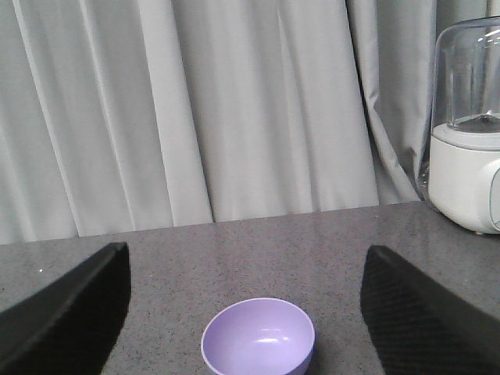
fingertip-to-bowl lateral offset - Right by 0.02 meters
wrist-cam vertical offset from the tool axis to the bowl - Down by 0.31 meters
